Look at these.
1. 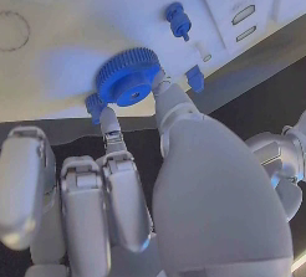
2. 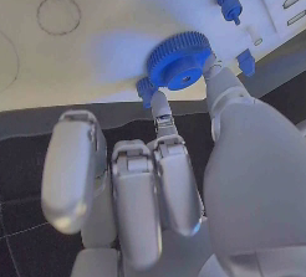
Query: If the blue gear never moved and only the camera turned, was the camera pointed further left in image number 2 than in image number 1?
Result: yes
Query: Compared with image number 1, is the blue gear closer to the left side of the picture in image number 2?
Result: no
